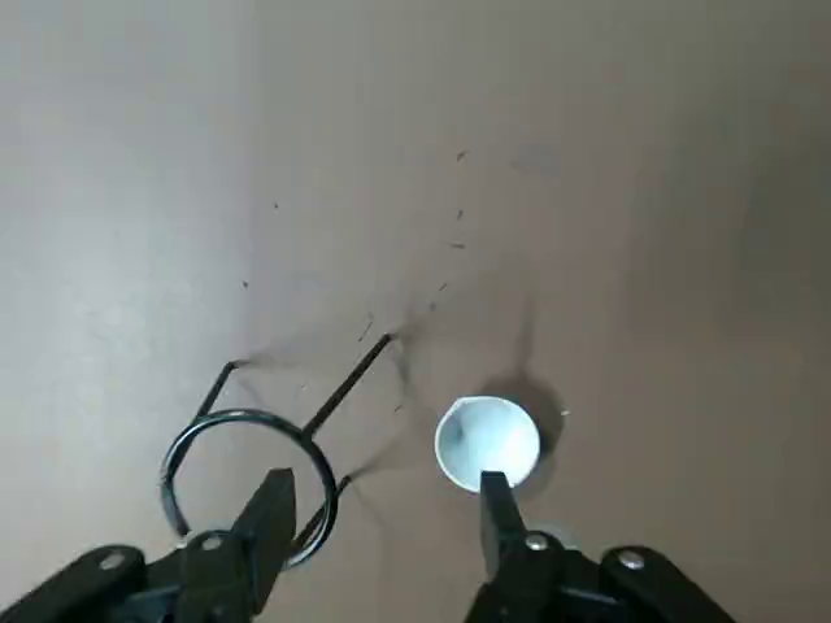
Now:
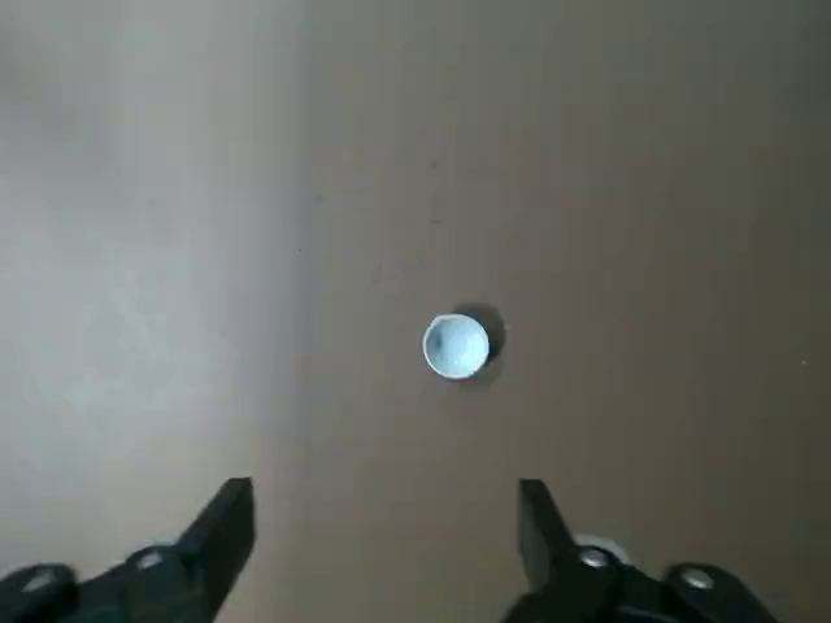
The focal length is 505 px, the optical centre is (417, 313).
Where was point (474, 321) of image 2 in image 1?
[516, 406]
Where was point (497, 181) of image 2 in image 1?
[564, 187]
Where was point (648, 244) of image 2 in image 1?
[801, 295]
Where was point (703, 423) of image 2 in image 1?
out of view
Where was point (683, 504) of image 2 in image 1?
out of view
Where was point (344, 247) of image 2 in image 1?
[317, 284]
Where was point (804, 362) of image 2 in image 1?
out of view
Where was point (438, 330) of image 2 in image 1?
[459, 417]
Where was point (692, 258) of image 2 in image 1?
out of view
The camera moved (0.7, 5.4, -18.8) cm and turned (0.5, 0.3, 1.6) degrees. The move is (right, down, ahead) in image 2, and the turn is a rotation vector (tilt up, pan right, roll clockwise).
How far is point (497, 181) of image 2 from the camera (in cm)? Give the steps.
In image 1: (564, 187)
Lens distortion: small
Corrected for the turn = (564, 187) rotated by (-0.5, -0.3, -1.6) degrees = (557, 188)
Shift in x = 557 − 497 = 60 px
Pixels from centre = 557 − 417 = 140 px
Depth = (focal length × move right − pixels from centre × move ahead) / shift = (505 × 0.7 − 140 × (-18.8)) / 60 = (353.5 − (-2632)) / 60 = 2985.5 / 60 = 49.8 cm
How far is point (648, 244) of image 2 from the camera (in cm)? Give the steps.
In image 1: (801, 295)
Lens distortion: small
Corrected for the turn = (801, 295) rotated by (-0.5, -0.3, -1.6) degrees = (796, 289)
Shift in x = 796 − 648 = 148 px
Pixels from centre = 796 − 417 = 379 px
Depth = (focal length × move right − pixels from centre × move ahead) / shift = (505 × 0.7 − 379 × (-18.8)) / 148 = (353.5 − (-7125.2)) / 148 = 7478.7 / 148 = 50.5 cm
